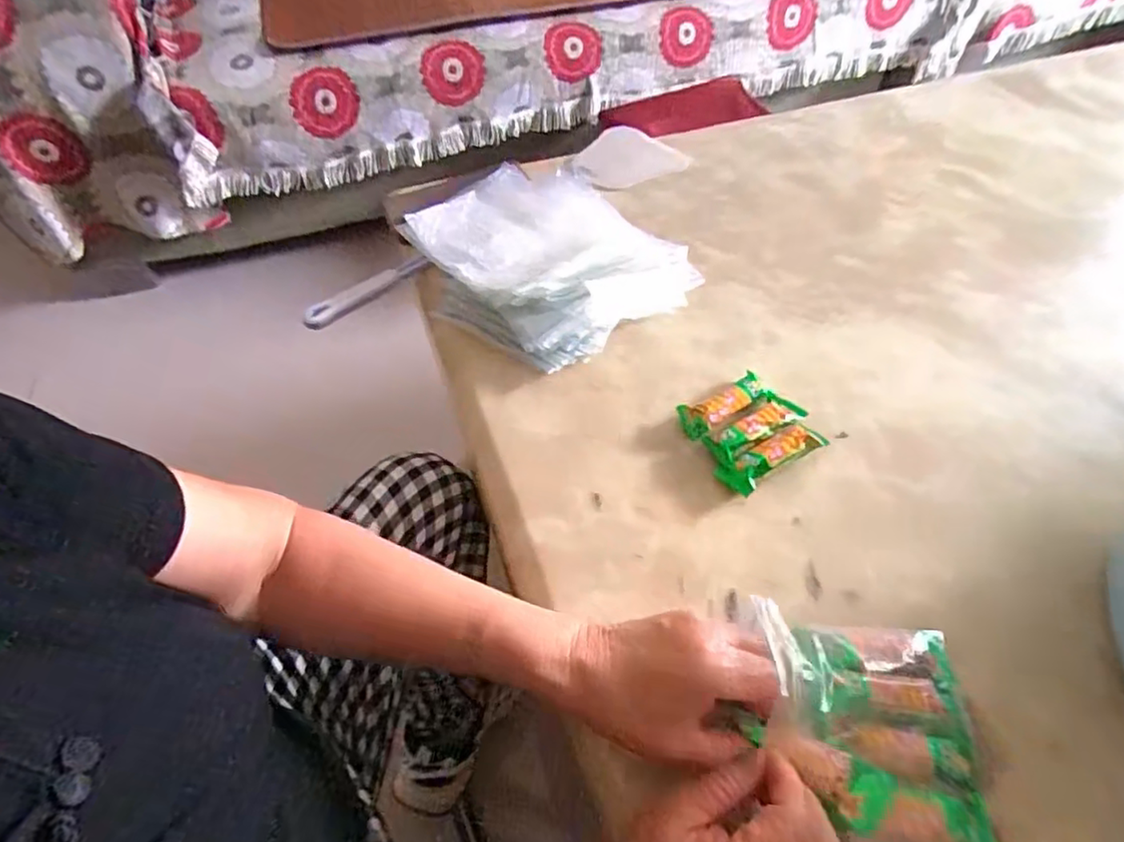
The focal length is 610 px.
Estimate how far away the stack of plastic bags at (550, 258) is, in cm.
58.4
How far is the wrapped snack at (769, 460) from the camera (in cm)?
46.8
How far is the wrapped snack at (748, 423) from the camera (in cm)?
49.1
